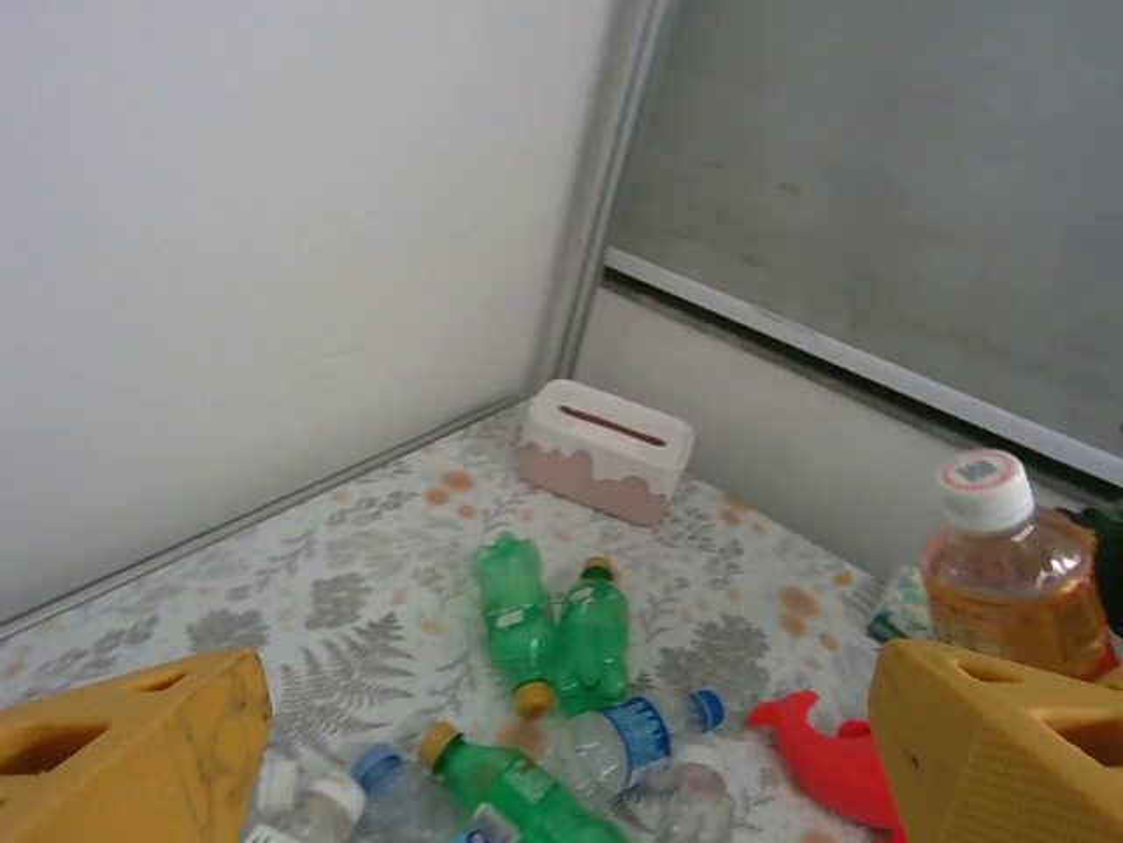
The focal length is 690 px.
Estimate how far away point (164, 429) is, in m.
0.60
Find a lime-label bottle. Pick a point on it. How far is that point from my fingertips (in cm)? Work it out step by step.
Where the fingertips would meet: pixel (567, 679), depth ≈ 9.3 cm
Lime-label bottle: pixel (520, 624), depth ≈ 56.5 cm
Ahead = object depth - fingertip depth = 56.5 - 9.3 = 47.2 cm
Right of the fingertips ≈ -2.9 cm
Down from the fingertips ≈ 13.1 cm
Distance = sqrt(ahead^2 + right^2 + down^2) = sqrt(47.2^2 + (-2.9)^2 + 13.1^2) = 49.1 cm
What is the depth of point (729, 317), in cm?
94.4
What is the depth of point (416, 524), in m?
0.72
